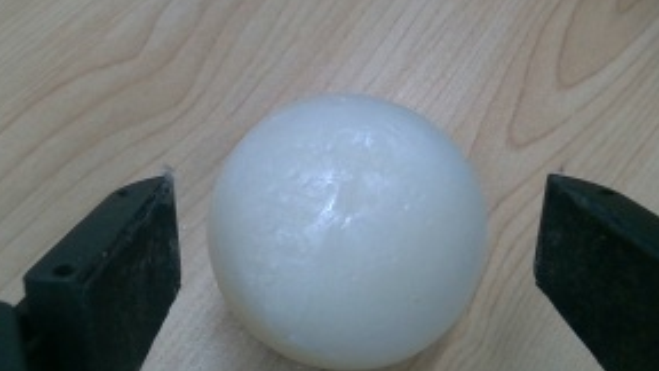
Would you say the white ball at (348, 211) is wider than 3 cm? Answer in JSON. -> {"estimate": true}
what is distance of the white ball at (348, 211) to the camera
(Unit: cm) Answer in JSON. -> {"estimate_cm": 10.8}
